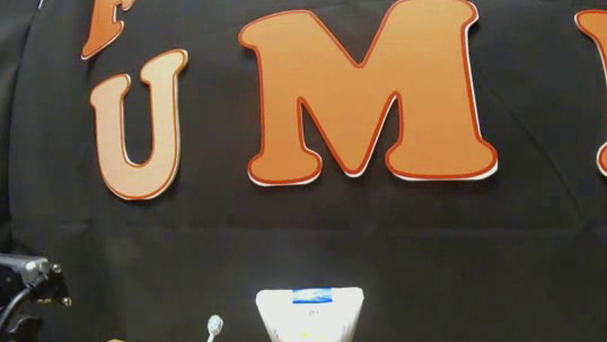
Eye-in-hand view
> I want the one farther from the camera, point (119, 226) or point (324, 165). Return JSON.
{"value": "point (119, 226)"}
> How much is the distance from point (324, 165) to point (194, 168)? Measure in meters. Round it. Return JSON.
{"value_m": 0.23}
> Can you tell if point (589, 234) is more than 0.77 m away from the camera? Return JSON.
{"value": false}
> At what distance from the camera does point (339, 272) appear? Measure in meters. Round it. Return JSON.
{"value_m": 0.51}
